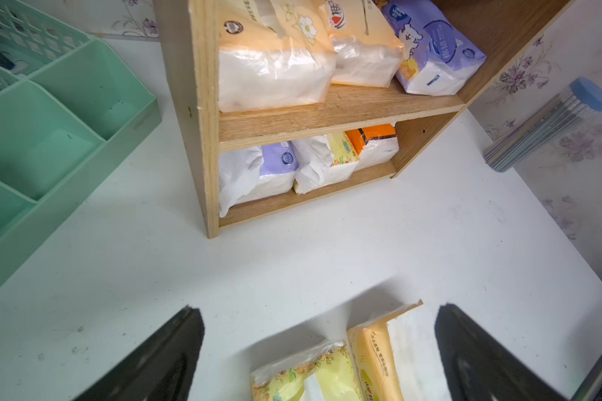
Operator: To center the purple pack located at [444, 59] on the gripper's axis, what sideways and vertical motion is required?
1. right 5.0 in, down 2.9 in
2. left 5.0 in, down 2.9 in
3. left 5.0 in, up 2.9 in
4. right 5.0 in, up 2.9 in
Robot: 4. right 5.0 in, up 2.9 in
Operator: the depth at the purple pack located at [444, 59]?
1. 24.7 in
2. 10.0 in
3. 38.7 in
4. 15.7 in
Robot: 2. 10.0 in
